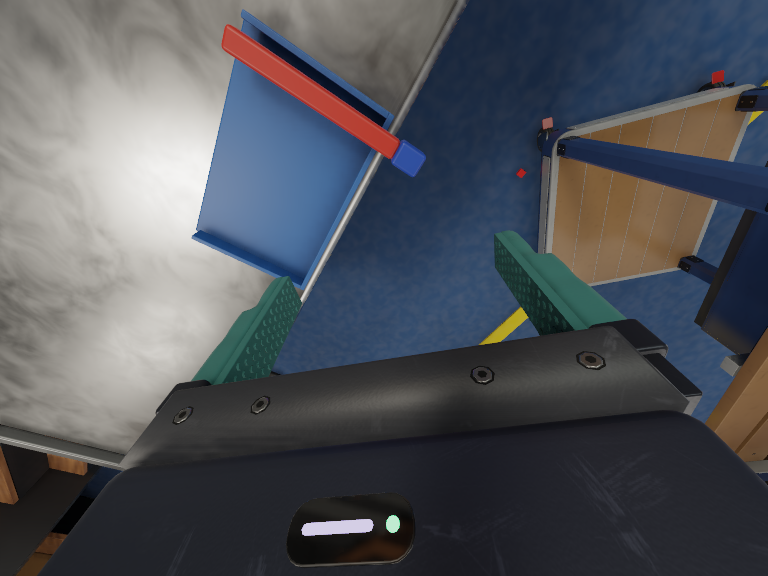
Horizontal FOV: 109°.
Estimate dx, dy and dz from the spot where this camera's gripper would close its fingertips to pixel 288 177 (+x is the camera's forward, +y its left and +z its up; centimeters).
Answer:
(11.5, 9.6, 9.8)

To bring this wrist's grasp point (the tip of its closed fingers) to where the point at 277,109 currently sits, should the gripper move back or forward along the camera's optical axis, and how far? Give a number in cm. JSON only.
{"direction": "forward", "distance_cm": 8.5}

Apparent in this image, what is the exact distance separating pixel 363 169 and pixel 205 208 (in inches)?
6.77

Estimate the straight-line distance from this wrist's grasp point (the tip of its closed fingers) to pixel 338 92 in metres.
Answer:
0.177

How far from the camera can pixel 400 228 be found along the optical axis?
1192mm

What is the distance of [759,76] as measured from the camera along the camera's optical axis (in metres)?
0.892

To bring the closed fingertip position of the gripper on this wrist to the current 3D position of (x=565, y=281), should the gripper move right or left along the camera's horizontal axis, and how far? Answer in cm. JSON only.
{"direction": "right", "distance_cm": 5.9}

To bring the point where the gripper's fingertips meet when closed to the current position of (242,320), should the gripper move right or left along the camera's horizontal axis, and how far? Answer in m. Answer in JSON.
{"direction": "left", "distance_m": 0.067}

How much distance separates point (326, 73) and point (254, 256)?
192 mm

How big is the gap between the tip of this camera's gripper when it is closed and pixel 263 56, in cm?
18.1

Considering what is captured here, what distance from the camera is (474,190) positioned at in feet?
3.611

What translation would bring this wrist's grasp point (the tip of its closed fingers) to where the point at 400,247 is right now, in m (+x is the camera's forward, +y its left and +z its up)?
(1.088, -0.071, 0.172)

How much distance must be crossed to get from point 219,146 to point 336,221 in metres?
0.124

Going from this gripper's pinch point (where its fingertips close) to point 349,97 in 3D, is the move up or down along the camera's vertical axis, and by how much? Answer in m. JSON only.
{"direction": "up", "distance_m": 0.150}

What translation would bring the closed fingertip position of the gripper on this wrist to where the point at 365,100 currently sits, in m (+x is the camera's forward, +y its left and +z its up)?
(0.067, 0.018, 0.140)

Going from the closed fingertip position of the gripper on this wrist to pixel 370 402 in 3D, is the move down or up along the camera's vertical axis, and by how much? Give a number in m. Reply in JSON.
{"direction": "down", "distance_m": 0.033}

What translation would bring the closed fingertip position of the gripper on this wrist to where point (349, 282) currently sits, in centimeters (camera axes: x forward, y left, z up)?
(119.4, 17.1, 1.8)

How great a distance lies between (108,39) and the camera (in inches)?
8.67

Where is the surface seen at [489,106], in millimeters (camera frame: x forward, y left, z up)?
(948, -362, 622)

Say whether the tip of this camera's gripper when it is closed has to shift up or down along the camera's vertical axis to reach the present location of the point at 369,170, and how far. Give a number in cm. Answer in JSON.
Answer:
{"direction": "up", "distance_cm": 10.6}
